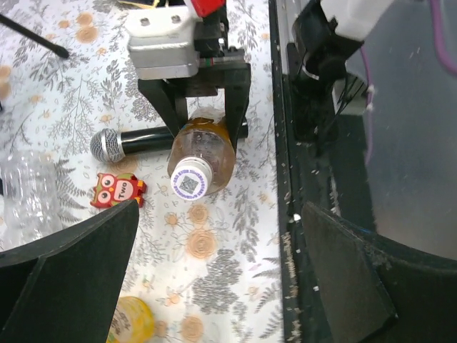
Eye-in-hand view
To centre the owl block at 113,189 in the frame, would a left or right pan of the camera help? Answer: Left
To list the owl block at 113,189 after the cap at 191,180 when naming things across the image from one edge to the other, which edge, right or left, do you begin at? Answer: Right
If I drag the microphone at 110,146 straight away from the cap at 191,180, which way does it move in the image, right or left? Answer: Left
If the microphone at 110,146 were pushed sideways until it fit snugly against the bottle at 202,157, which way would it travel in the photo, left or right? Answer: Right
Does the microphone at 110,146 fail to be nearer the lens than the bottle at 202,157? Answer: Yes
